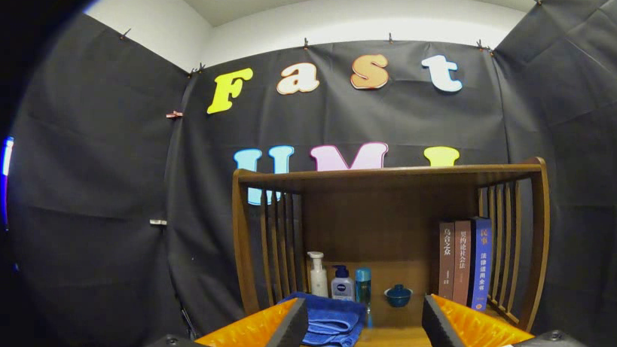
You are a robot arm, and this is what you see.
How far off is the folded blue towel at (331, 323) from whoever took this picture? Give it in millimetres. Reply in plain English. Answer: The camera sees the folded blue towel at (331, 323) at a depth of 410 millimetres.
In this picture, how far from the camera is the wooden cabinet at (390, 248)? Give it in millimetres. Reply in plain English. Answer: Relative to the camera, the wooden cabinet at (390, 248) sits at a depth of 682 millimetres.
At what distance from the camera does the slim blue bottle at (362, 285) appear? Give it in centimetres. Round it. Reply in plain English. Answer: From where the picture was taken, the slim blue bottle at (362, 285) is about 56 centimetres away.
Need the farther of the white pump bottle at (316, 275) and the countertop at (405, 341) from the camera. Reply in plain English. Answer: Of the white pump bottle at (316, 275) and the countertop at (405, 341), the one with the larger depth is the white pump bottle.
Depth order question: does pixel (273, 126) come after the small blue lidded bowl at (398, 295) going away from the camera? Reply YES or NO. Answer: YES
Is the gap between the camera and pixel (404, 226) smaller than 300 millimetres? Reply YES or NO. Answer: NO
